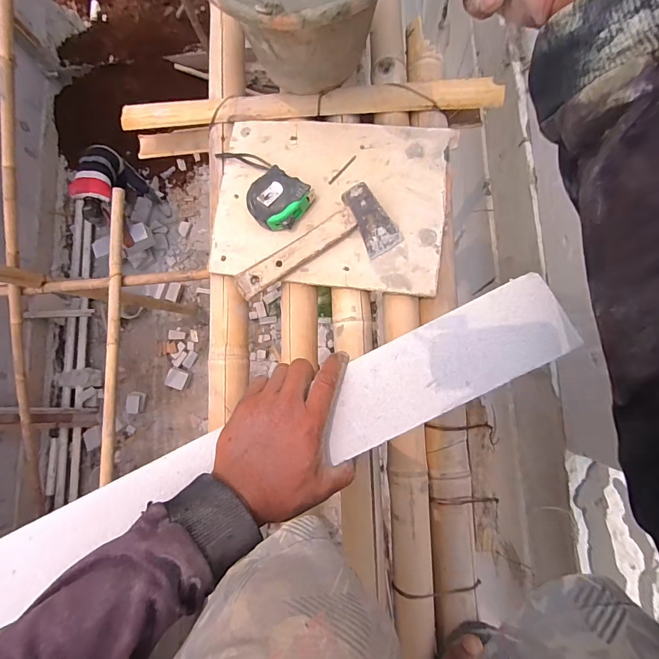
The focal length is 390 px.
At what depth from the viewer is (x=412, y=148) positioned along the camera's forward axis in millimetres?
555

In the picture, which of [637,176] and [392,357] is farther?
[392,357]

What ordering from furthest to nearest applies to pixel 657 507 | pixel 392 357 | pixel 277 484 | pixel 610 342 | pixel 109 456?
pixel 109 456 > pixel 392 357 > pixel 277 484 > pixel 610 342 > pixel 657 507

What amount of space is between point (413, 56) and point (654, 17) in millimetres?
491

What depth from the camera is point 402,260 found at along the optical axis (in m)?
0.537

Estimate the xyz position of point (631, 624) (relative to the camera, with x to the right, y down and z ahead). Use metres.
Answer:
(0.163, 0.159, 0.217)

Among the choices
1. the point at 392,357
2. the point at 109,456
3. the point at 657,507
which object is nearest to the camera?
the point at 657,507

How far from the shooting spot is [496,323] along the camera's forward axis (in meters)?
0.334

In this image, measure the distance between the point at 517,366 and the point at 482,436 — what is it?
0.884ft

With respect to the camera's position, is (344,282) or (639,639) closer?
(639,639)

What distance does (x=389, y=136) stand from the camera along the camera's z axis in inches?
22.09

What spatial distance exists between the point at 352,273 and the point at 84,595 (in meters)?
0.431

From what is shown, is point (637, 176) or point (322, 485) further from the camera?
point (322, 485)

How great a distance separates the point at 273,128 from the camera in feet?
1.907

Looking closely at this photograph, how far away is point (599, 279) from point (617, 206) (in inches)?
1.73

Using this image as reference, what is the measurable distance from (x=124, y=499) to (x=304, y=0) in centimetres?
61.1

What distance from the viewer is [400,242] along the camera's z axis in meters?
0.540

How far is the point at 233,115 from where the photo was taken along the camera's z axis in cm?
58.5

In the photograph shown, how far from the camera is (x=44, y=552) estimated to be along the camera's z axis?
1.180ft

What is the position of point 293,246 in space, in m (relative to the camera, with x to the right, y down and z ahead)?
(-0.050, -0.116, 0.534)

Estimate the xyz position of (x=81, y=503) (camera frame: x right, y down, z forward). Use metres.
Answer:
(-0.238, 0.166, 0.365)

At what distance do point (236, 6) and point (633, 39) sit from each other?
40.7 centimetres

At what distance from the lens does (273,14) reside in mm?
411
